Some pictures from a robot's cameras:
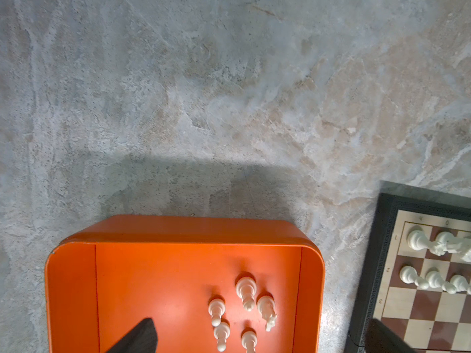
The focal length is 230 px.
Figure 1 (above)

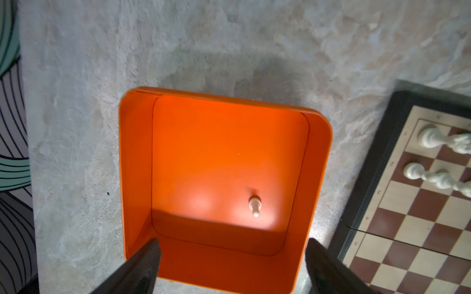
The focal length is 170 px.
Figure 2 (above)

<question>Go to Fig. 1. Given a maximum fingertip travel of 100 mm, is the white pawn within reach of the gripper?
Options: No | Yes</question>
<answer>No</answer>
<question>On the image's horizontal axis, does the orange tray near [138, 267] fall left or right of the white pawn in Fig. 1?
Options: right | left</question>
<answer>left</answer>
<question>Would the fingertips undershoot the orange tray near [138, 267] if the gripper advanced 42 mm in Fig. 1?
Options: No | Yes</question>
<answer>Yes</answer>
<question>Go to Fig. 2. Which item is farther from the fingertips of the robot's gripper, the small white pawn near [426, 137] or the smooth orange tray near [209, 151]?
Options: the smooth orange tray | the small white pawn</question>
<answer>the small white pawn</answer>
